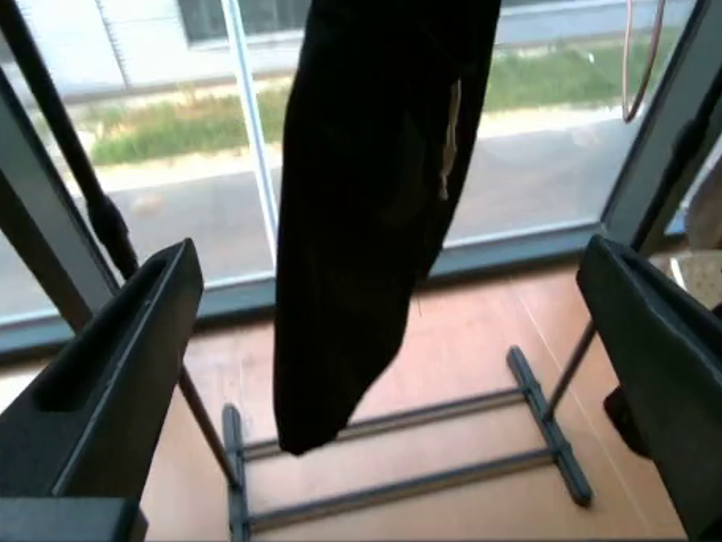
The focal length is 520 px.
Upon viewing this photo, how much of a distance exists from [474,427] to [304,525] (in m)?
0.457

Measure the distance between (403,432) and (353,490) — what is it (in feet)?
0.601

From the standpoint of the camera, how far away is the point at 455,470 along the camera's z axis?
1.181 m

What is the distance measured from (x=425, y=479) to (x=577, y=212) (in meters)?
0.960

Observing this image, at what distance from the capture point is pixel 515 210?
1.568 metres

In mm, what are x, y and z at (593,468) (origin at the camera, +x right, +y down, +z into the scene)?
(528, 450, 1171)

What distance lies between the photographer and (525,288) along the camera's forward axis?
59.55 inches

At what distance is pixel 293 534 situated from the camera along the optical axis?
1110 mm

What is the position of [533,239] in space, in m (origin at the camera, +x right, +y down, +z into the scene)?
(0.526, -0.098, 1.591)

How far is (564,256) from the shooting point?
1.564 m

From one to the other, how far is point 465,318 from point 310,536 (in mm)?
692

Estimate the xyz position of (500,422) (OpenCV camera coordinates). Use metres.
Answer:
(0.337, 0.369, 1.256)

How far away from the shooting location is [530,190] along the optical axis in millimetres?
1513

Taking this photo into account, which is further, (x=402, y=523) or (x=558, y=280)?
(x=558, y=280)

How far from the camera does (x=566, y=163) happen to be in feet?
4.790

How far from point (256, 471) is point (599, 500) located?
77.4 cm

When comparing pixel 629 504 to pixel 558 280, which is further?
pixel 558 280

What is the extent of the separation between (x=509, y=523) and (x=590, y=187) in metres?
0.982

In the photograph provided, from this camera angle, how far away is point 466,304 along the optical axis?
1.487m

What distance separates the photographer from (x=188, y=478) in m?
1.212
